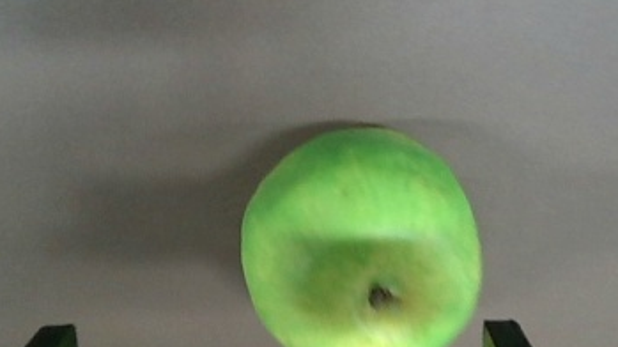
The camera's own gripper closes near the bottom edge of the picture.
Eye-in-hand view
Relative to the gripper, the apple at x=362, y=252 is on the right.
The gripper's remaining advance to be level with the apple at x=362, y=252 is 3.5cm.
